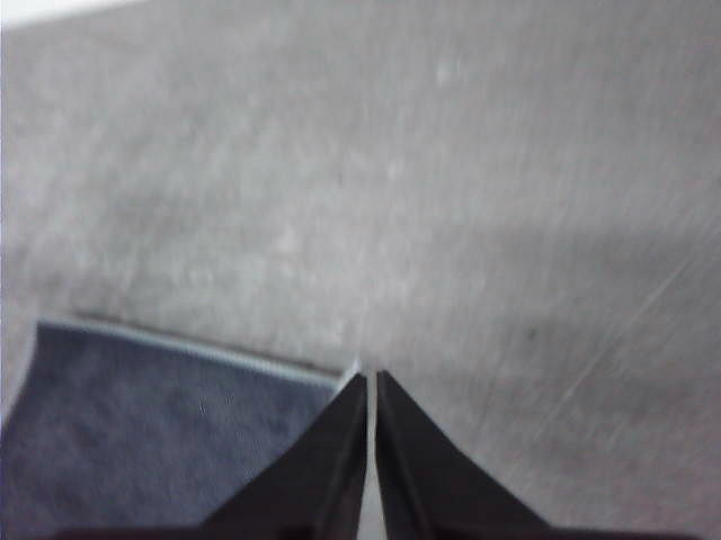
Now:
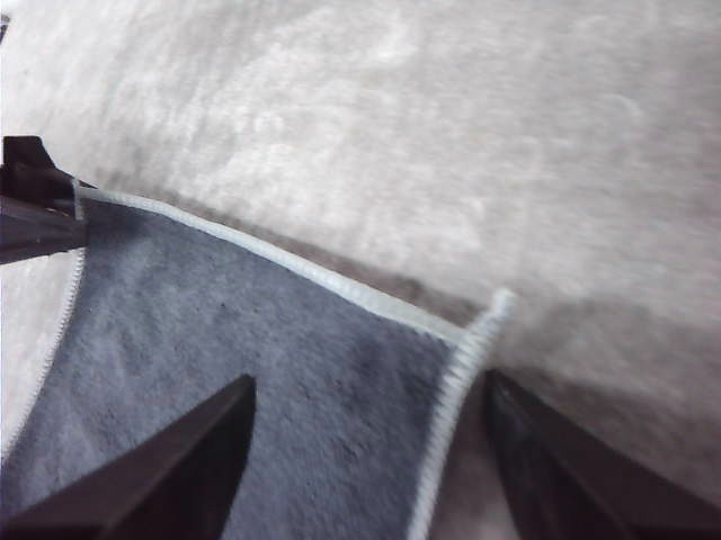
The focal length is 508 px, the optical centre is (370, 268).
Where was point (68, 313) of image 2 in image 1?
[9, 413]
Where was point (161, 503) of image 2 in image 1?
on the gripper
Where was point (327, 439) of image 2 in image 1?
[262, 452]
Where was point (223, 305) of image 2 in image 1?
[175, 389]
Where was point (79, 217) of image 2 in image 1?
[34, 336]
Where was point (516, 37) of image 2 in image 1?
[352, 246]
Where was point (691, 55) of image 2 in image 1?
[421, 264]
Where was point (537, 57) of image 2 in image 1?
[362, 256]
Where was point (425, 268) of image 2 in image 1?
[314, 354]
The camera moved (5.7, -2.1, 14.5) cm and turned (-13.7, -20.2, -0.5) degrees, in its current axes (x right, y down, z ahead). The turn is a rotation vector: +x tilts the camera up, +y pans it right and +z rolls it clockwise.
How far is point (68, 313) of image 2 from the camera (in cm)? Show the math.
Same point in image 1: (9, 413)
Lens distortion: small
With the camera's turn undone = (9, 413) rotated by (13.7, 20.2, 0.5) degrees = (239, 273)
Parallax in x = 239 - 68 = 171 px
Pixels from centre = 239 - 370 = -131 px
Depth = (focal length * move right - pixels from centre * move ahead) / parallax = (508 * 5.7 - (-131) * 14.5) / 171 = (2895.6 - (-1899.5)) / 171 = 4795.1 / 171 = 28.0 cm
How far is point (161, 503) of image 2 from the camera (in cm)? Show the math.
Same point in image 1: it moves with the camera, so can't triangulate
Estimated depth ~ 7.7 cm
